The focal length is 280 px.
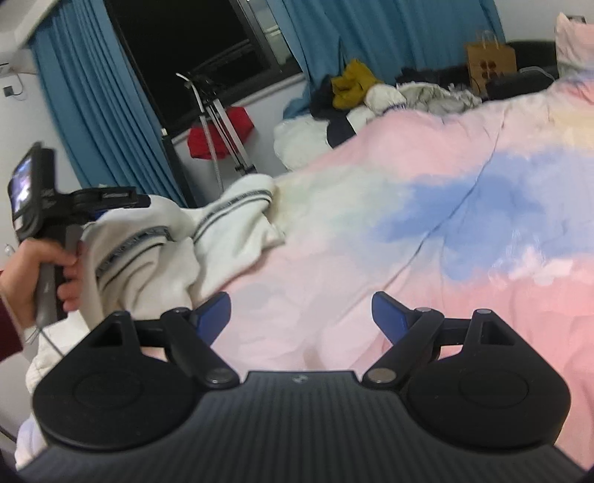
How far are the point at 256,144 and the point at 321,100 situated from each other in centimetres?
57.7

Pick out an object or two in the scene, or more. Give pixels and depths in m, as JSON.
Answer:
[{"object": "pastel duvet", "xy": [427, 208], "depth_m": 0.329}, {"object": "brown paper bag", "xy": [491, 60], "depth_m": 0.966}]

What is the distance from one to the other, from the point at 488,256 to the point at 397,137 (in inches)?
11.91

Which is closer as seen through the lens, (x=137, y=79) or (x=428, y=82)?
(x=428, y=82)

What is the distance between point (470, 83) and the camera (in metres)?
1.174

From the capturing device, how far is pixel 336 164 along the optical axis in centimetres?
53.3

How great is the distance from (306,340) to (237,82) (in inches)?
69.28

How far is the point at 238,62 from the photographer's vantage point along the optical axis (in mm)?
1518

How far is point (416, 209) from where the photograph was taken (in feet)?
1.104

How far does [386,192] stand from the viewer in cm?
38.9

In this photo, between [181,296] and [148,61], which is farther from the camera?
[148,61]

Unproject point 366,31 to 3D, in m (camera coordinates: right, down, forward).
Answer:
(0.358, -1.109, 1.194)

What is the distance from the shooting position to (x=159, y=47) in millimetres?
1413

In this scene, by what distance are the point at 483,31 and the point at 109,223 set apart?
1.980 metres

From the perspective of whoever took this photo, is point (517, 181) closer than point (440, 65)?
Yes

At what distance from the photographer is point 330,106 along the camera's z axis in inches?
46.34

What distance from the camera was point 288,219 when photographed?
0.476m

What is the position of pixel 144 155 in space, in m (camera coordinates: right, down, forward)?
(-1.091, -0.533, 1.642)
